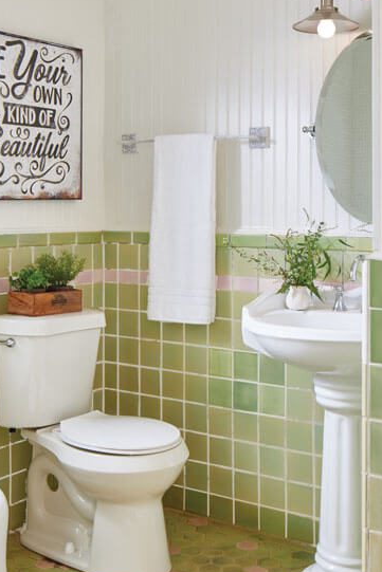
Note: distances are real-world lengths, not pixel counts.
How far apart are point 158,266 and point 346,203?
810 mm

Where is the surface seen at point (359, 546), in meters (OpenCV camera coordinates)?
(0.51, 0.78, 2.56)

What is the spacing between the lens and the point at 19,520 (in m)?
3.11

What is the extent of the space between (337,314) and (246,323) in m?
0.33

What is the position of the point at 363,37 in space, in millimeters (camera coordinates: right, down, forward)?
(567, -816, 2597)

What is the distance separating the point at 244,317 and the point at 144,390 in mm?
989

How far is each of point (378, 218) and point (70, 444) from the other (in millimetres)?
1499

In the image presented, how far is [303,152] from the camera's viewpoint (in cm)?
283

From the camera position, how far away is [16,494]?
10.1ft

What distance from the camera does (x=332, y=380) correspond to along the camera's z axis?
2.48 meters

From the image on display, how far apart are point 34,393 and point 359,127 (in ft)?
4.63

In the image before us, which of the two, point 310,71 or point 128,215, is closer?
point 310,71

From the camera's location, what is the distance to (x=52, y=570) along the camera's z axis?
2844mm

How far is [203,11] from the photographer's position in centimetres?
303

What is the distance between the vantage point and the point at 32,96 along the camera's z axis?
299 centimetres

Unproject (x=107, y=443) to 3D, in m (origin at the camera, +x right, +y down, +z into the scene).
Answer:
(-0.26, 0.49, 2.65)

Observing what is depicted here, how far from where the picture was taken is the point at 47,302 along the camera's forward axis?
285 cm

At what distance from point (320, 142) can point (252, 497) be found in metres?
1.33

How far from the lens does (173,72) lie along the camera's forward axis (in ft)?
10.3
